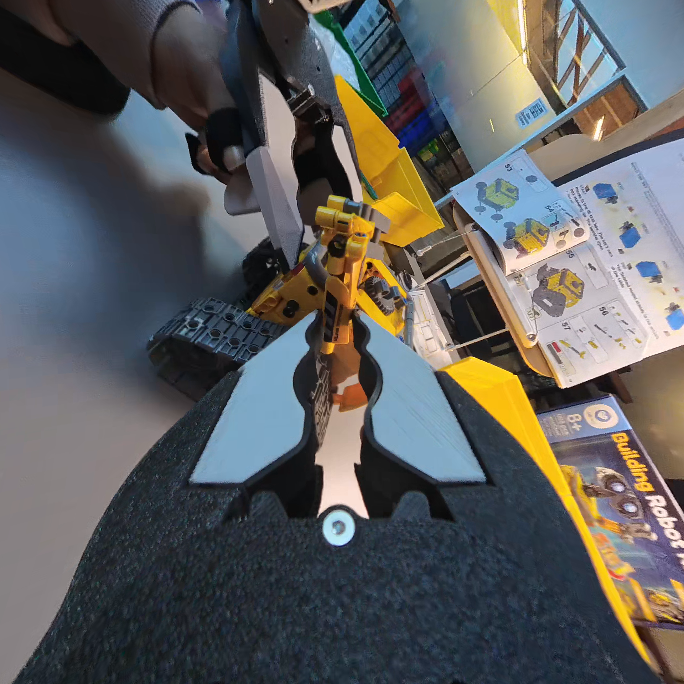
> So how far away from us is pixel (122,259) in this picture (inches)? Return JSON.
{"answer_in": 7.5}
> Can you measure pixel (355,387) to pixel (122,259) (inches)? Return JSON.
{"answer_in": 6.9}
> What is the depth value of pixel (603,646) (inches)? Return JSON.
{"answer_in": 1.6}
> Estimate depth: pixel (350,205). Measure in inches. Return JSON.
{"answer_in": 5.1}
> how far is pixel (350,205) from pixel (603,646) in real life
Measure in inches. Return JSON.
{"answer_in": 5.6}
> Report the depth value at pixel (668,501). Measure in inches. Return JSON.
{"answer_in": 17.1}
